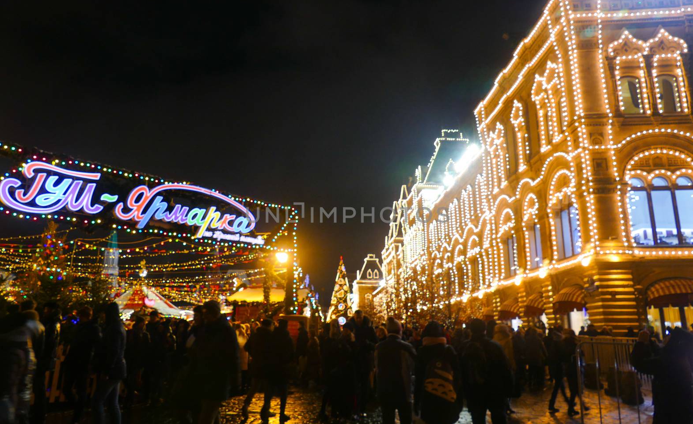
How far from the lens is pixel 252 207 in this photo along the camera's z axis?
21.6 metres

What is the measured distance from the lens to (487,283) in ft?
117

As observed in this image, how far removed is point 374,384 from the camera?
519 inches

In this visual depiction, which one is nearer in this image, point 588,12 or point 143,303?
point 588,12

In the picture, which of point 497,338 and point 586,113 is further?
point 586,113

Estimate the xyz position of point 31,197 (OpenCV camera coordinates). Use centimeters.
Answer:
(-868, -40, 1438)

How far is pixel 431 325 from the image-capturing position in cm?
657

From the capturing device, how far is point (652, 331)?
50.8 ft

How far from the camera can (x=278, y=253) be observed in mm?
22058

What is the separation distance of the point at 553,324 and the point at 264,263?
16.7m

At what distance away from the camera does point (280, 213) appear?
2254 centimetres

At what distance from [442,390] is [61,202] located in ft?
43.6

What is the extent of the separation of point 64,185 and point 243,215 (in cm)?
711

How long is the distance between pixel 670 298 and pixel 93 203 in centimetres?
2161

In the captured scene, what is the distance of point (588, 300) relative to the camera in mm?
22238

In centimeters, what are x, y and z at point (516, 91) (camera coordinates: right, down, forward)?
(1011, -720, 3108)

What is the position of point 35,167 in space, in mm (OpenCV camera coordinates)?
(-8567, -1229, 14385)

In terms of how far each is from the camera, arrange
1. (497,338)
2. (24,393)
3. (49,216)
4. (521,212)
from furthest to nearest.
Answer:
(521,212), (49,216), (497,338), (24,393)

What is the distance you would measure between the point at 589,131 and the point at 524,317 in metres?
10.9

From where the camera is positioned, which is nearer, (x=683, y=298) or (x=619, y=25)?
(x=683, y=298)

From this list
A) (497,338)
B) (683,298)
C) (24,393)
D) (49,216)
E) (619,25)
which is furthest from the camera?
(619,25)

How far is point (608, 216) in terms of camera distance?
2204cm

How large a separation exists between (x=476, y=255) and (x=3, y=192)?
31.0m
